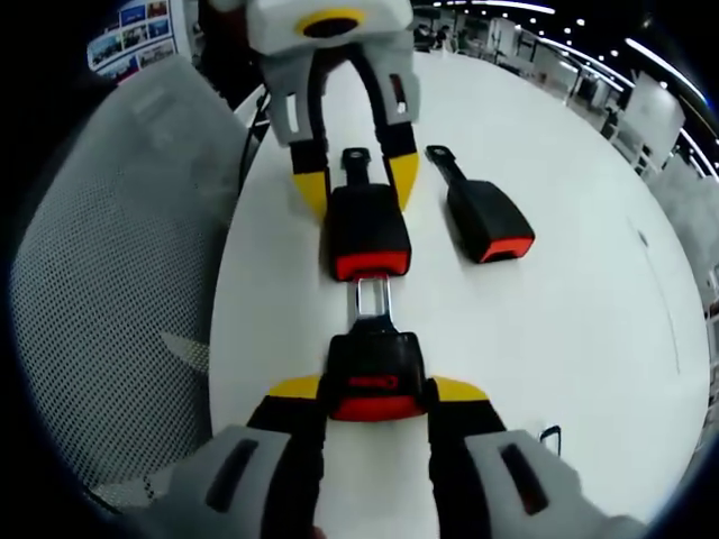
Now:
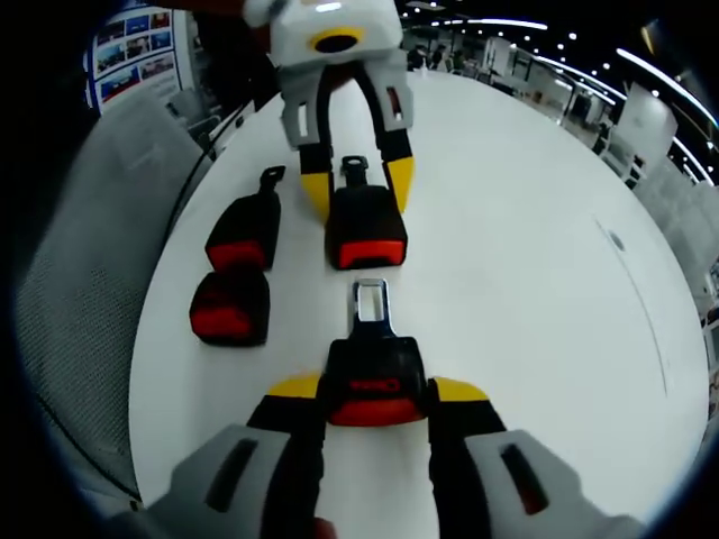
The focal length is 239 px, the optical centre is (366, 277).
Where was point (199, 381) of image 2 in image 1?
hidden
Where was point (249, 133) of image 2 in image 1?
hidden
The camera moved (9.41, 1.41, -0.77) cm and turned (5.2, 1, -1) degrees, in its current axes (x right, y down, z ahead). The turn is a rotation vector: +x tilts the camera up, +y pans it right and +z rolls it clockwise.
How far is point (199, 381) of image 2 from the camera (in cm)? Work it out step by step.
Same point in image 1: hidden, so can't triangulate
Estimated depth ≈ 12.1 cm
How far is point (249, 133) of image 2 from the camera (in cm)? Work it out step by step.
Same point in image 1: hidden, so can't triangulate
Estimated depth ≈ 33.5 cm
